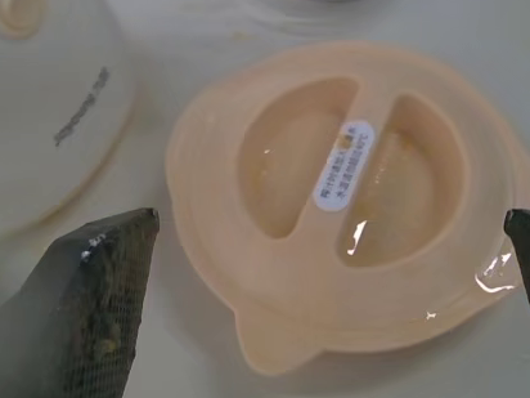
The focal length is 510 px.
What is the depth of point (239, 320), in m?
0.16
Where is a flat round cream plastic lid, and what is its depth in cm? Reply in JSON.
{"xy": [349, 201], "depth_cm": 17.0}
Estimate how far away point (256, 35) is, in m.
0.26
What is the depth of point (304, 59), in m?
0.21
